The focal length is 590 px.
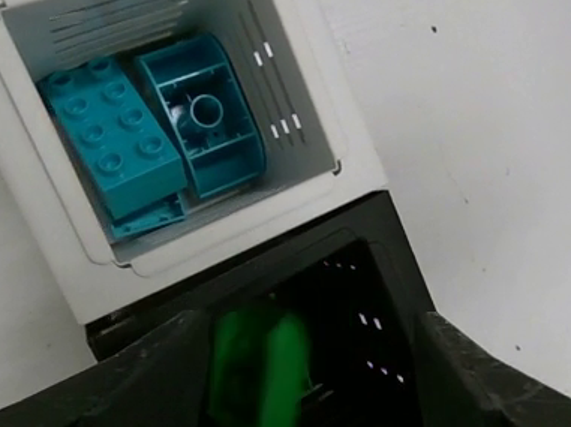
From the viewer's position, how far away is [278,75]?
20.5cm

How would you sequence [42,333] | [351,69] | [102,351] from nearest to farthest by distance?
[102,351] < [42,333] < [351,69]

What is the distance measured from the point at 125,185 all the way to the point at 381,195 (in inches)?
3.72

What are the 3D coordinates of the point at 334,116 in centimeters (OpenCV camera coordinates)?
(1.6, -3.1, 19.1)

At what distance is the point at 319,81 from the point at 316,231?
0.155 feet

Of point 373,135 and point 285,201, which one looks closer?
point 285,201

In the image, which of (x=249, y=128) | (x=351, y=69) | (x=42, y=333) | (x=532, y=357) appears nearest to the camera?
(x=249, y=128)

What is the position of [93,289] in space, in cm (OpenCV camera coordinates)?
(-5.4, 2.2, 16.8)

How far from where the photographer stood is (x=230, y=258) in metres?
0.195

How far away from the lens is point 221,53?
0.799ft

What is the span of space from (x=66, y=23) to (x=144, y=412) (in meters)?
0.139

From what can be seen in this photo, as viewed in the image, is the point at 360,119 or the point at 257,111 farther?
the point at 257,111

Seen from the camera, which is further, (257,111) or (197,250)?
(257,111)

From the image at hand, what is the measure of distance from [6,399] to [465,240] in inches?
10.48

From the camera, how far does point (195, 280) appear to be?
0.181 m

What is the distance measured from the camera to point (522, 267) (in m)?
0.375

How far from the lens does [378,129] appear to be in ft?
1.123

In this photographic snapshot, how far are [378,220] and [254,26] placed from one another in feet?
0.258

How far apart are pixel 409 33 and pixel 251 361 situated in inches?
8.65

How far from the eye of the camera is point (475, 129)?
1.197ft

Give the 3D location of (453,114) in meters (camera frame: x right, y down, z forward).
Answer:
(0.104, -0.061, 0.359)

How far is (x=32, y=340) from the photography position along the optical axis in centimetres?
28.0

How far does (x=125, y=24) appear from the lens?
0.219 metres
